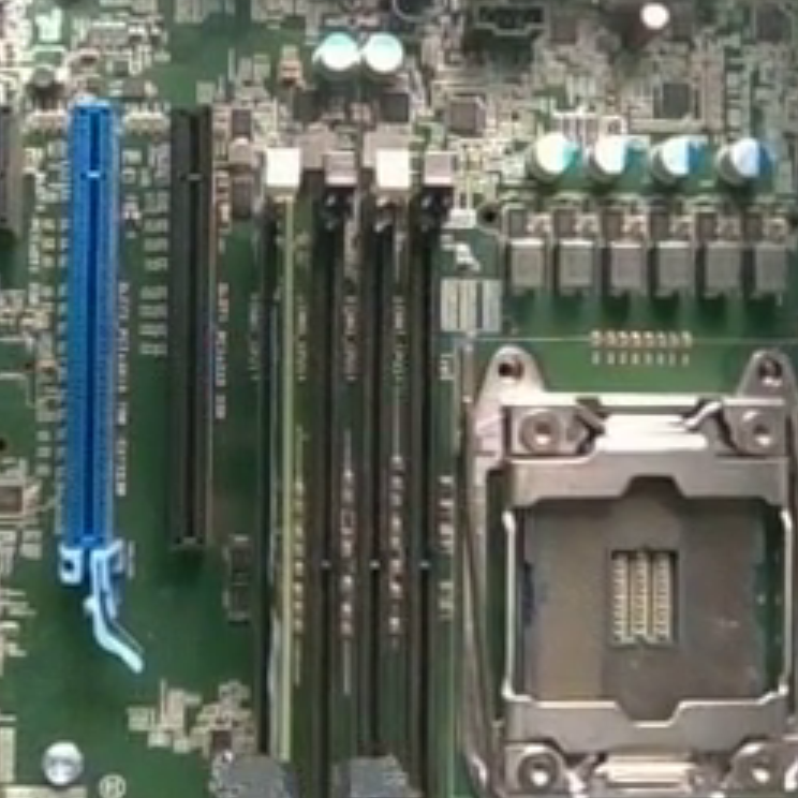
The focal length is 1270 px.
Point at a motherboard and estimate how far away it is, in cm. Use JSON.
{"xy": [130, 365], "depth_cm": 27.0}
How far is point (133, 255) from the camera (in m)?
0.271
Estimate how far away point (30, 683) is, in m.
0.266
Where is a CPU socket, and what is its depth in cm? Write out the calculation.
Position in the image: (629, 535)
Opposite edges: (468, 592), (793, 592)
Size in the image = 793 - 468 = 325 px
True size ≈ 7.0 cm
Depth = focal length · true size / size in the image = 1270 · 7.0 / 325 = 27.4 cm
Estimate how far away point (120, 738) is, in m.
0.266
